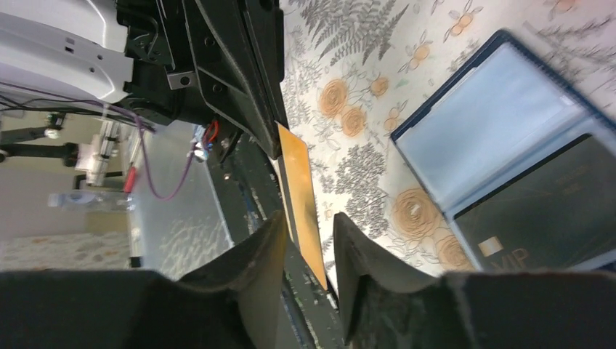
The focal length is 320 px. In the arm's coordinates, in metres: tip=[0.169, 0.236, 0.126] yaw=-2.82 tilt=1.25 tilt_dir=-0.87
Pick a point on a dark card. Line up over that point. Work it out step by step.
Dark card: pixel (540, 225)
Spot straight below the gripper: (433, 224)
Error right in the image: about 0.068 m
Error up in the image: about -0.004 m
Image right, in the arm's axes = (cos(yaw), sin(yaw)) = (cos(-2.82), sin(-2.82)) = (-0.949, -0.316)
Image up, in the arm's axes = (-sin(yaw), cos(yaw)) = (0.316, -0.949)
Move = error right * image right + error up * image up = 0.068 * (-0.949, -0.316) + (-0.004) * (0.316, -0.949) = (-0.066, -0.018) m
Target = tip + move = (0.169, 0.236) + (-0.066, -0.018) = (0.103, 0.218) m
Length of the move = sqrt((-0.066)^2 + (-0.018)^2) = 0.068 m
Lined up before moving (within 0.02 m)? 0.068 >= 0.02, so no
